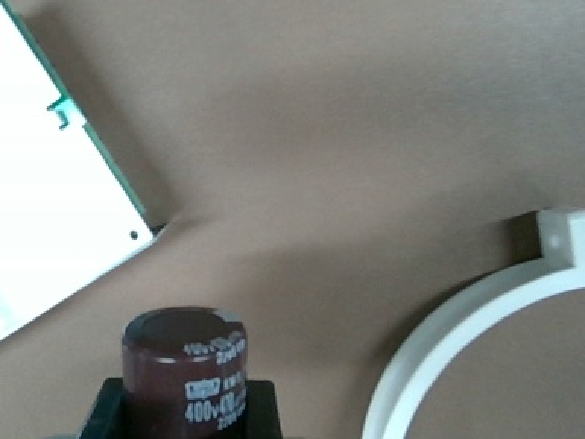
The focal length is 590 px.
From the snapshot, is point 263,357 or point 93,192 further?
point 263,357

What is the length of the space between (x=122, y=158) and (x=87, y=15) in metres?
0.054

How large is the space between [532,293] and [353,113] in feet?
0.286

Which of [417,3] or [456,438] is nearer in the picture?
[417,3]

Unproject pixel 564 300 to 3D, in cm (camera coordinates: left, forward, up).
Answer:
(-10.2, 23.6, -3.1)

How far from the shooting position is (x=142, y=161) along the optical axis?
216mm

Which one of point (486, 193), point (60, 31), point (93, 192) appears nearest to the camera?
point (93, 192)

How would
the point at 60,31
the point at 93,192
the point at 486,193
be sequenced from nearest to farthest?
the point at 93,192 → the point at 60,31 → the point at 486,193

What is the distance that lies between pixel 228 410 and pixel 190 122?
0.116 metres

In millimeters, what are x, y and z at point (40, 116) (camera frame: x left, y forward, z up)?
(77, 172, 32)

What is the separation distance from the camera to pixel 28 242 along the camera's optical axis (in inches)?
6.97

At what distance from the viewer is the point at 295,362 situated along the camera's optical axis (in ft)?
0.757

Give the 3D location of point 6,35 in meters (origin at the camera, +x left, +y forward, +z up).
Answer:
(0.086, 0.168, 0.056)

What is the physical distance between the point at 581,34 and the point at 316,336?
147mm

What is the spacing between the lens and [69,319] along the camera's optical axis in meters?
0.221

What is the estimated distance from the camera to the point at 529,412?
0.241 m

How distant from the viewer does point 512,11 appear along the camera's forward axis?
0.220 meters

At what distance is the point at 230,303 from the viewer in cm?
22.5

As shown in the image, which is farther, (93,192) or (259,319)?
(259,319)

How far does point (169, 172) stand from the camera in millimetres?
217

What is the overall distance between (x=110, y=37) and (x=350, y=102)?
9.1cm

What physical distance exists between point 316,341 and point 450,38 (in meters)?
0.122

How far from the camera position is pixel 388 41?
0.714ft
